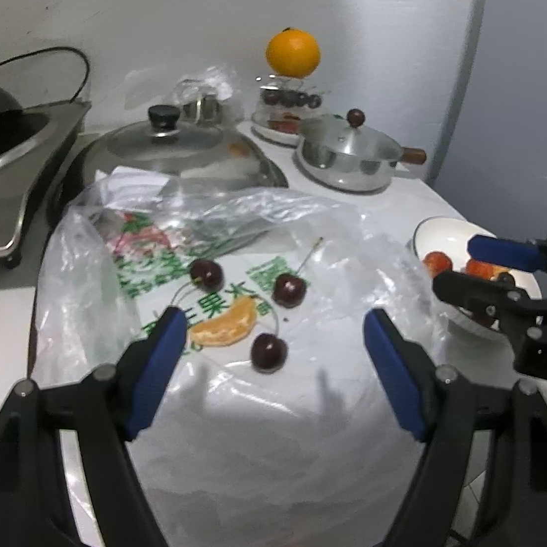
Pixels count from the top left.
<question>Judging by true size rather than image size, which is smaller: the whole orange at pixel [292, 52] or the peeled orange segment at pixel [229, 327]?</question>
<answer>The peeled orange segment.</answer>
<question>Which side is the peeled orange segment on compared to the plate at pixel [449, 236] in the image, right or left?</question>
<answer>Left.</answer>
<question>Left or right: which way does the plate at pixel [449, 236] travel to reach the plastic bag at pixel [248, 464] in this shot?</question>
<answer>Left.</answer>
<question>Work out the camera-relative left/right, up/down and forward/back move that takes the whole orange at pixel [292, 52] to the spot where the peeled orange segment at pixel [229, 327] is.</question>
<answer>6.3 cm to the left / 36.3 cm down / 22.3 cm back.</answer>
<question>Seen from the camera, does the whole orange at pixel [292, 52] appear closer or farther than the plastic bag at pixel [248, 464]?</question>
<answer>Farther.</answer>
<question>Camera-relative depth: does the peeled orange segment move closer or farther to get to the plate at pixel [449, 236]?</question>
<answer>Farther.</answer>
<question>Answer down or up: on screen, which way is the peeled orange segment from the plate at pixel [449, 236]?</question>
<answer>Down.</answer>
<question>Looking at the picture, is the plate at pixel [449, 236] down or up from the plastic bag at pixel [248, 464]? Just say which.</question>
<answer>Up.</answer>
